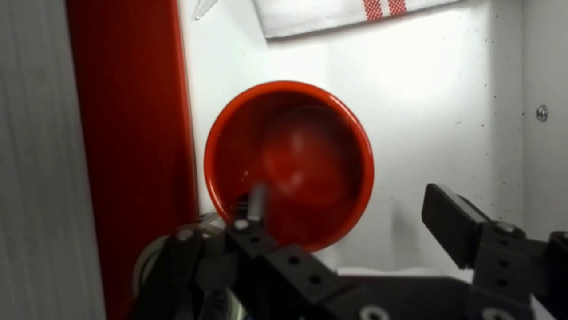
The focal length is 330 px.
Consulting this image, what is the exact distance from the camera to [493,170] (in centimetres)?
20.6

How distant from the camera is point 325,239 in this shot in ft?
0.56

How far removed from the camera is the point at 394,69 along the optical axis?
0.22 metres

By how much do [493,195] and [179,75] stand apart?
23.1cm

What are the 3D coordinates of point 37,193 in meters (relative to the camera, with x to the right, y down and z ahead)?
(-0.083, 0.011, 0.109)

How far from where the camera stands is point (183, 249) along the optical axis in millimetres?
104

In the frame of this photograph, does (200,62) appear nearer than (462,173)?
No

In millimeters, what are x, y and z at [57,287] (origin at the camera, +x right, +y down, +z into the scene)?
(-80, 45, 115)

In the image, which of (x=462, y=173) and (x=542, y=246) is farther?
(x=462, y=173)

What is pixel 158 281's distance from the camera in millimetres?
91

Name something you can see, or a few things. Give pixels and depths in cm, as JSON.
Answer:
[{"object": "mug", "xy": [292, 155], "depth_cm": 22.1}]

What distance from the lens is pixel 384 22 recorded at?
8.46 inches

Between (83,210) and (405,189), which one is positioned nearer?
(83,210)

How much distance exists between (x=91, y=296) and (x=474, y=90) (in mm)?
232

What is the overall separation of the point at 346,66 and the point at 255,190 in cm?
12.4

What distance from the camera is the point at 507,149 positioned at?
0.20 m

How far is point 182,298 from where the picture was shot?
0.09 metres

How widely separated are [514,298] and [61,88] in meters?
0.16
